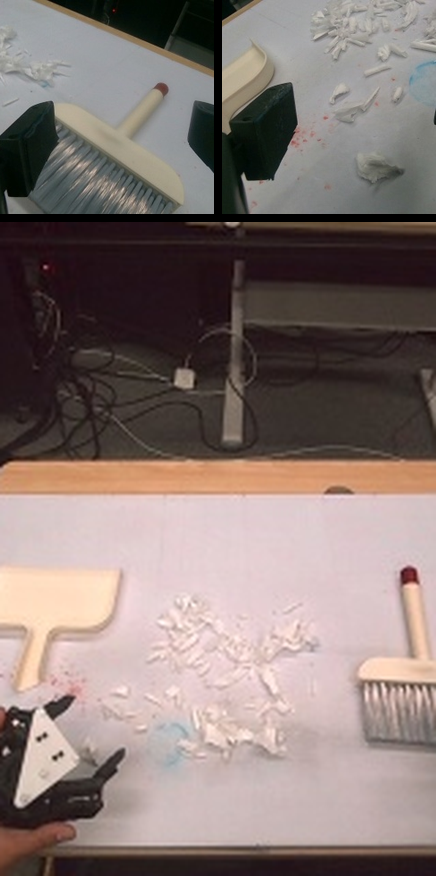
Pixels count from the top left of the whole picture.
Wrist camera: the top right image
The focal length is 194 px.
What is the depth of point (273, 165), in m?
0.081
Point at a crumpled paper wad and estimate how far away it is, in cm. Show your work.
Position in the image: (376, 166)
Edge pixels: (356, 158), (390, 176)
Size in the image = √((390 - 356)² + (176 - 158)²) = 38 px
Physical size ≈ 2.6 cm
Depth = focal length × physical size / size in the image = 194 × 2.6 / 38 = 13.3 cm
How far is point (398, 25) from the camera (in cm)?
21.5
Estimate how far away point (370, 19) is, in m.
0.232
